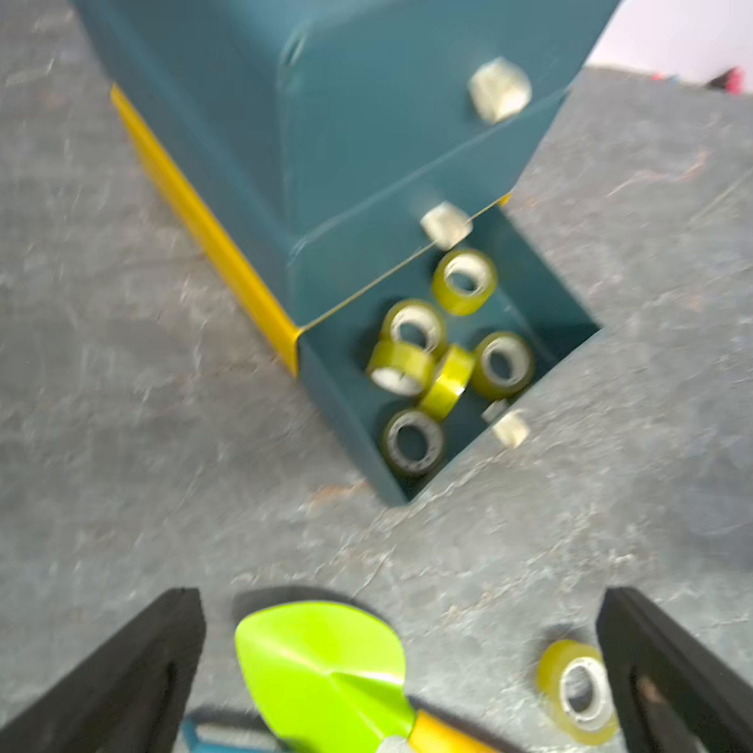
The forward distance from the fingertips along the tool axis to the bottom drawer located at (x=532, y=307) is 263 mm.
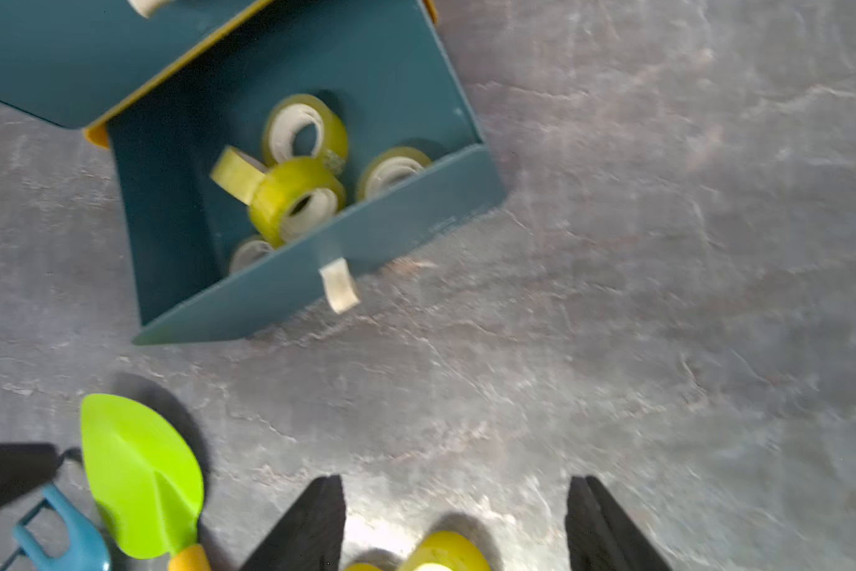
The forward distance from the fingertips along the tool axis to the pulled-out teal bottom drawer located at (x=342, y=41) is 235 mm.
